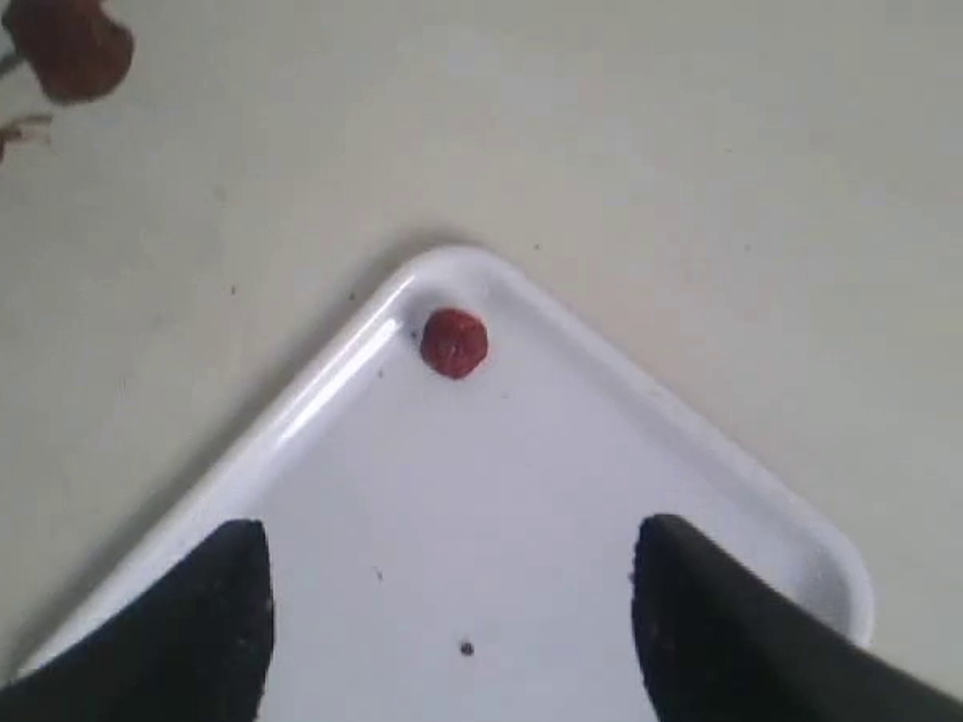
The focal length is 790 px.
forward TCP travel left to the white tray seen at (436, 510): 6in.
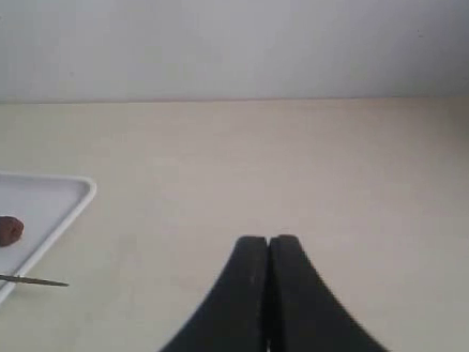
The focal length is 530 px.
forward TCP travel left to the white tray seen at (46, 202): 14in.
